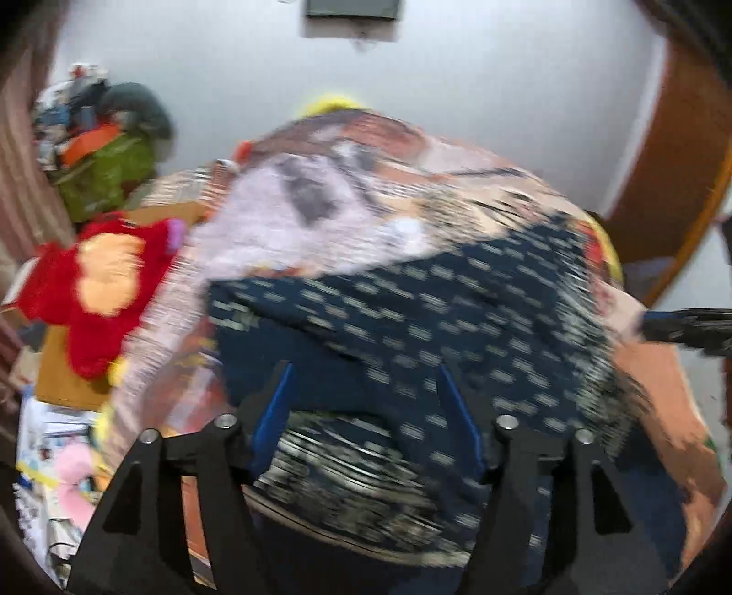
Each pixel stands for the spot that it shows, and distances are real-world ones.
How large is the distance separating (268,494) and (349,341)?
164mm

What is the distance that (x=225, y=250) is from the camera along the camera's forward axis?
0.351 m

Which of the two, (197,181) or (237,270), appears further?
(197,181)

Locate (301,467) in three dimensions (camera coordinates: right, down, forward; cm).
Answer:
(-5.7, 14.8, 20.5)

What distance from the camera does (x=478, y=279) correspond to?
0.949ft

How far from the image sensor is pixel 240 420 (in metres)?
0.079

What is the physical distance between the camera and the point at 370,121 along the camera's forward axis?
22.29 inches

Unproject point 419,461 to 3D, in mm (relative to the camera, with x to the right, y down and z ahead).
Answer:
(46, 145, 212)

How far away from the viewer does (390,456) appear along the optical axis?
22.6 cm

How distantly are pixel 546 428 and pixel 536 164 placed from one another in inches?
71.47

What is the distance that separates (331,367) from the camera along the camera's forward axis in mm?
254

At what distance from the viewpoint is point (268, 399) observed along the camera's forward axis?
9.3cm

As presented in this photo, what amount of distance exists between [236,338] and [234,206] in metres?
0.295

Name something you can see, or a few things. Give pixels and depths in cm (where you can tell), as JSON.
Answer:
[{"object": "white wall", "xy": [458, 91], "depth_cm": 108.6}, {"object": "printed bedspread", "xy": [320, 228], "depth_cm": 41.8}, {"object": "garment", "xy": [411, 321], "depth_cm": 27.9}, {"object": "red plush toy", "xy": [105, 293]}, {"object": "green bag", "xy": [105, 174]}]

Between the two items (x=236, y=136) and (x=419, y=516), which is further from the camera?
(x=236, y=136)

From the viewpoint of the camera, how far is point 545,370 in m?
0.215

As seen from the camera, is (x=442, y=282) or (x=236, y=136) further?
(x=236, y=136)

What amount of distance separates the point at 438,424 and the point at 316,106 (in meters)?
1.383
